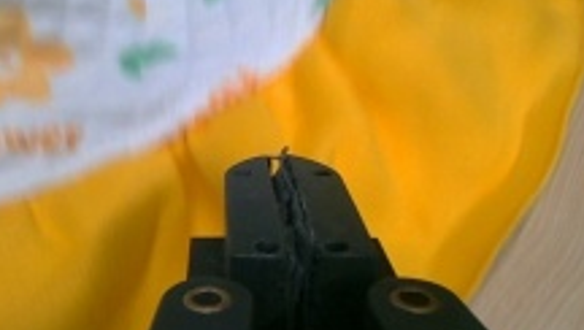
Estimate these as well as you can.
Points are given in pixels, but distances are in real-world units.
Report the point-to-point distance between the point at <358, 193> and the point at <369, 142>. Close to 1.4 cm.
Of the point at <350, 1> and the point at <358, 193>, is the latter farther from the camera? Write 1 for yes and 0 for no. 0
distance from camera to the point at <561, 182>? Roughly 16.4 cm.
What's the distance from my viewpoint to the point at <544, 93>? Somewhere near 16.9 cm.
